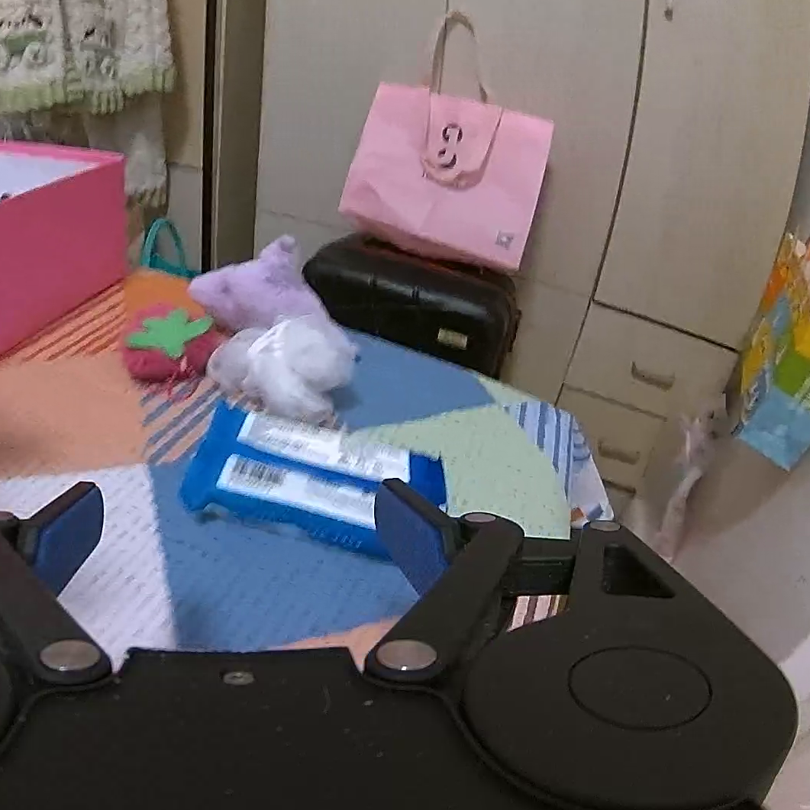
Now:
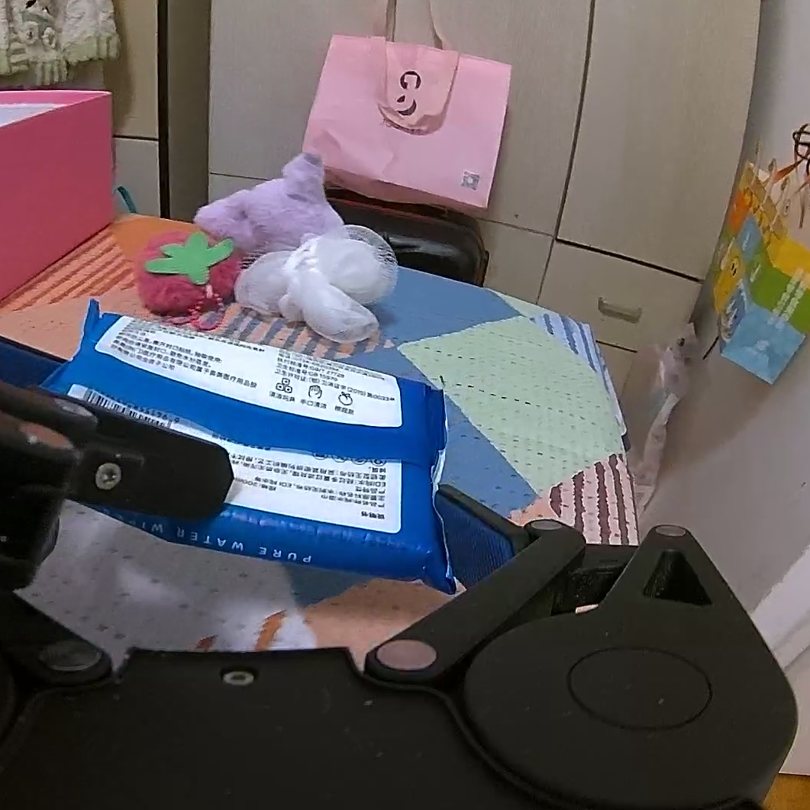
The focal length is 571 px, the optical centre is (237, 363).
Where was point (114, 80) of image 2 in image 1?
[172, 109]
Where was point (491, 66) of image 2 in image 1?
[533, 123]
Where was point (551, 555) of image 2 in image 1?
on the gripper
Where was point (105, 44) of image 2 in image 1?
[161, 77]
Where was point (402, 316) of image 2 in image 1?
[366, 399]
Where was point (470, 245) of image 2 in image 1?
[499, 305]
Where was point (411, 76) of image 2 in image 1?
[453, 130]
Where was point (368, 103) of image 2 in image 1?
[409, 154]
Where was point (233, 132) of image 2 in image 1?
[280, 172]
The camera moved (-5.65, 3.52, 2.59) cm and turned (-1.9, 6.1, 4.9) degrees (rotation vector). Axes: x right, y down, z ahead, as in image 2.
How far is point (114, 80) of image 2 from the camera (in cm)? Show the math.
Match in image 1: (172, 109)
Lens distortion: too large to triangulate
Depth by eye ≈ 121.5 cm
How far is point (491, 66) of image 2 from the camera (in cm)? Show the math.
Match in image 1: (533, 123)
Lens distortion: too large to triangulate
Depth by eye ≈ 76.0 cm
